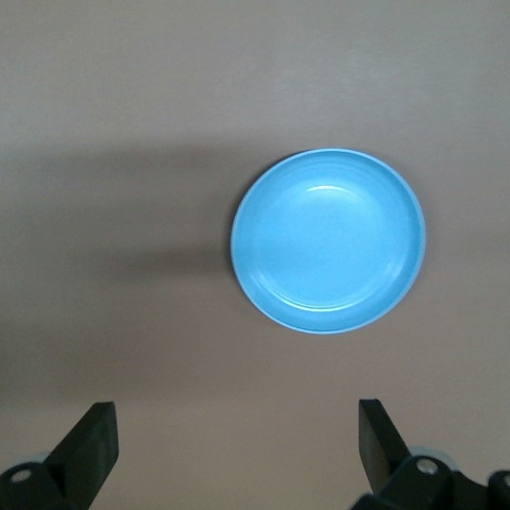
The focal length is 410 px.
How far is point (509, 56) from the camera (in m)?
0.390
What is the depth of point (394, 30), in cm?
38.3
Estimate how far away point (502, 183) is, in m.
0.426
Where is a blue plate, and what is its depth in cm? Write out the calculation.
Pixel: (328, 236)
Edges: (231, 241), (424, 241)
Span in the image = 424 − 231 = 193 px
Physical span ≈ 19.6 cm
Distance = focal length × physical span / span in the image = 410 × 19.6 / 193 = 41.6 cm
